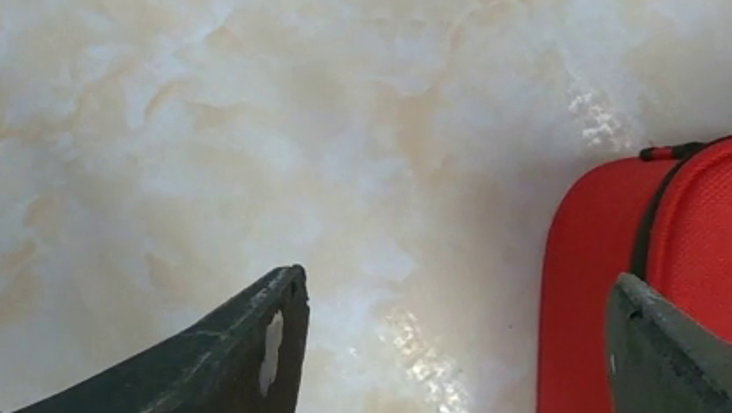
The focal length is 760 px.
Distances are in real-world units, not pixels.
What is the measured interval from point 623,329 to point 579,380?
0.14 meters

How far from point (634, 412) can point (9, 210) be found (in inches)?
9.49

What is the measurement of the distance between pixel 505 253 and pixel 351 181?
69mm

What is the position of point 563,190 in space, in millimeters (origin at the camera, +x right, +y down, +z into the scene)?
(82, -7, 308)

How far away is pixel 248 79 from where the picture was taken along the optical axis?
0.29 m

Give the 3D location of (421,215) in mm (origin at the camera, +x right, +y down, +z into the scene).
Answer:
(23, 3, 302)

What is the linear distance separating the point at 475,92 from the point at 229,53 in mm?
96

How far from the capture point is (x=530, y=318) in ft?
1.01

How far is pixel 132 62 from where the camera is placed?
290 mm

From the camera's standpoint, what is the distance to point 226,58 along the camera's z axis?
0.29 m

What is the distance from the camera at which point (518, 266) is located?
307mm

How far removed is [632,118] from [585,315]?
99 millimetres

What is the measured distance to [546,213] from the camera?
0.31 metres

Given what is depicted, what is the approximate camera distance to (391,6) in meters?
0.30

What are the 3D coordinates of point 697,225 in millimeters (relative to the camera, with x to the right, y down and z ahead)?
(97, 6, 213)

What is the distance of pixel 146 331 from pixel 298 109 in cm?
10.0

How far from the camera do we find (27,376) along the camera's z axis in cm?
28.9

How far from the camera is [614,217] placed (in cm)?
24.6
